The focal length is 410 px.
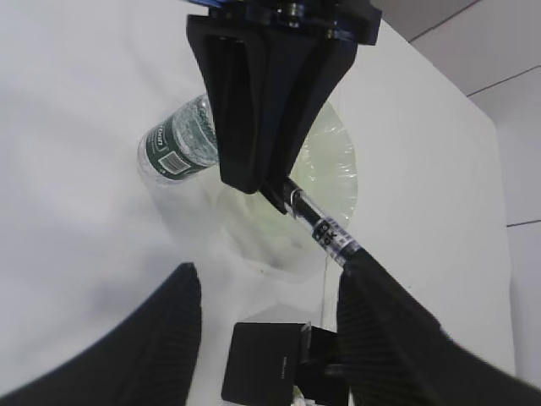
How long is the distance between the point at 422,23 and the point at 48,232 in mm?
1432

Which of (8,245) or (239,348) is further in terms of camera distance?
(239,348)

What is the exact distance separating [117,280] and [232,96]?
24.7 cm

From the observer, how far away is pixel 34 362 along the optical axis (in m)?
0.323

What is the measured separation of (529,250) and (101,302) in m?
0.946

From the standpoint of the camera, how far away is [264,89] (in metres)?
0.191

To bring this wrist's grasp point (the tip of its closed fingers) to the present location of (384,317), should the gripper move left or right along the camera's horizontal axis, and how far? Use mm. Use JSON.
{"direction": "right", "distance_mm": 24}

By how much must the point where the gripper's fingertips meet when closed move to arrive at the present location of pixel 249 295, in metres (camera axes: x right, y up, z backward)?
(-0.025, -0.098, -0.349)

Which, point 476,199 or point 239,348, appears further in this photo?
point 476,199

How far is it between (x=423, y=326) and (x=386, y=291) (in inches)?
0.59

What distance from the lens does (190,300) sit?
0.331ft

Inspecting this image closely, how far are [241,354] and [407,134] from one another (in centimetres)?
55.0

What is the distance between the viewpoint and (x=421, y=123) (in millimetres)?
846

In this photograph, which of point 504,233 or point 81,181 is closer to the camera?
point 81,181

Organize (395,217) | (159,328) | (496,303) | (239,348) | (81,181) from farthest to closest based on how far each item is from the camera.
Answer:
1. (496,303)
2. (395,217)
3. (239,348)
4. (81,181)
5. (159,328)

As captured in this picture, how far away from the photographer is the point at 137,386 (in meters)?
0.063

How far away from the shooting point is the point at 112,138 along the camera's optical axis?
409 mm

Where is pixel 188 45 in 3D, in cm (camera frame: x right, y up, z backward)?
(-10.1, 17.0, -50.0)

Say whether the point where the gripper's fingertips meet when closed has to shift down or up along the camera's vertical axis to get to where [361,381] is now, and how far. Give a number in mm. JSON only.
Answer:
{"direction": "down", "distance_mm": 20}

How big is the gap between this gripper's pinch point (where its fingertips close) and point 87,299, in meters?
0.294

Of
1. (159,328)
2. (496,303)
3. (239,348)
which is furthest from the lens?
(496,303)

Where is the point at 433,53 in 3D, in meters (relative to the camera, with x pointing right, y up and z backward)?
(0.545, 0.452, -1.419)

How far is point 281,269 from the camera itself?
1.672 feet

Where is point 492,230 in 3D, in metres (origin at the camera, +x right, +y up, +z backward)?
(0.497, -0.099, -0.946)

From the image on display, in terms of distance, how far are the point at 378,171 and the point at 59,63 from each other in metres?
0.498

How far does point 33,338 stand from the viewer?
0.326m

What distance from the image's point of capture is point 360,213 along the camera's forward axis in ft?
2.113
